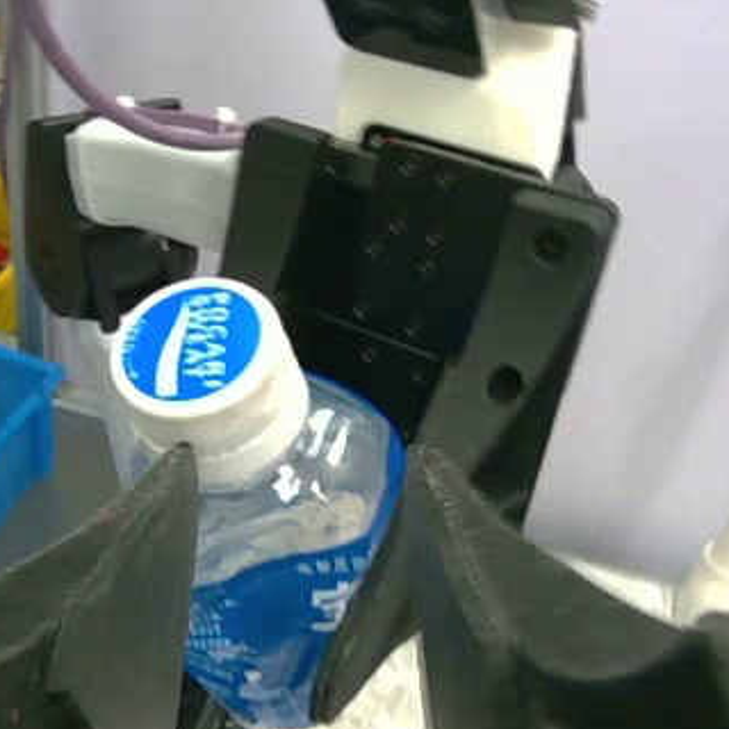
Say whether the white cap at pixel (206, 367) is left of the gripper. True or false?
true
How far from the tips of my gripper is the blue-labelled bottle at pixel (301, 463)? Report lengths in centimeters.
Right now, the blue-labelled bottle at pixel (301, 463) is 2.0 centimetres from the gripper tips.
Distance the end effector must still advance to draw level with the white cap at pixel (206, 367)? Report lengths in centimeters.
The remaining forward travel before the fingers are even with the white cap at pixel (206, 367) is 1.0 centimetres.
